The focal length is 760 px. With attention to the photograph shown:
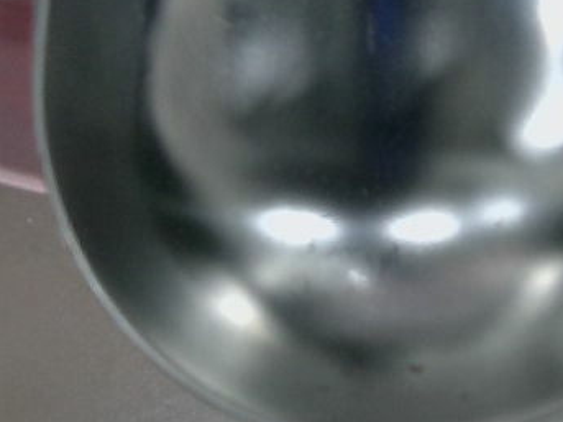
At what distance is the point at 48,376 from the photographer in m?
0.26

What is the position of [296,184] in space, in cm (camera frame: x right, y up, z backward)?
(0.2, 0.4, -11.5)

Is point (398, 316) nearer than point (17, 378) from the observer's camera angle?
Yes

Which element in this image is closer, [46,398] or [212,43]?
[212,43]

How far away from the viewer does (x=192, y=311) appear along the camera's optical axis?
112mm

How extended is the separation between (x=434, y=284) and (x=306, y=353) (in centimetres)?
2.2

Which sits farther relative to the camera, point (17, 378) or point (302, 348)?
point (17, 378)

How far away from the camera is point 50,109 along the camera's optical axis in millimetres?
108

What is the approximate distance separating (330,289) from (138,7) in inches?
1.99

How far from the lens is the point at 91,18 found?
10.9 cm

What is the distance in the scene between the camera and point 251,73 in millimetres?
115

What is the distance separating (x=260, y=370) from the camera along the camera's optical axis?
4.45 inches

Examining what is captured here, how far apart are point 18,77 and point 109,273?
0.170ft

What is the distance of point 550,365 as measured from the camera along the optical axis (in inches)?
4.58

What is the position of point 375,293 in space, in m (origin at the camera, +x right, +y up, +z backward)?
(0.014, -0.012, -0.114)

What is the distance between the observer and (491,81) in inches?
4.40

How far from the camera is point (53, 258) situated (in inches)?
9.55

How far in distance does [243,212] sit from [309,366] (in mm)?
25

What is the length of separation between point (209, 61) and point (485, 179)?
0.04 m

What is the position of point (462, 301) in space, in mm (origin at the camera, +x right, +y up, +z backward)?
(27, -14, -114)

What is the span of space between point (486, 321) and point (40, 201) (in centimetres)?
15.9
